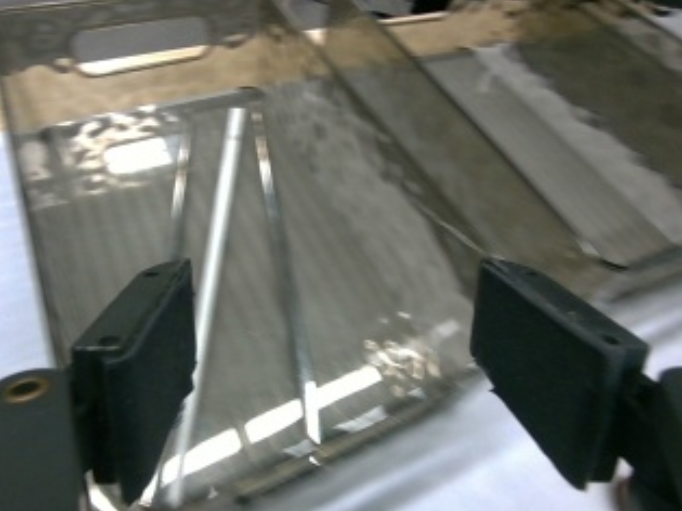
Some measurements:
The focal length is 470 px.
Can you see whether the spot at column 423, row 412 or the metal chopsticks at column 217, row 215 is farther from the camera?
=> metal chopsticks at column 217, row 215
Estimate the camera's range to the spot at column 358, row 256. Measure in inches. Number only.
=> 10.5
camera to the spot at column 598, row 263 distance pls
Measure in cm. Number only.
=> 19.0
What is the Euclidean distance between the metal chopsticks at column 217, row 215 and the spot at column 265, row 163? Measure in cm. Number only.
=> 5.2
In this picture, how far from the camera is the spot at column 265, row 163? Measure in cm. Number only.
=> 29.7
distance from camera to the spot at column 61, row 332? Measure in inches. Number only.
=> 5.8
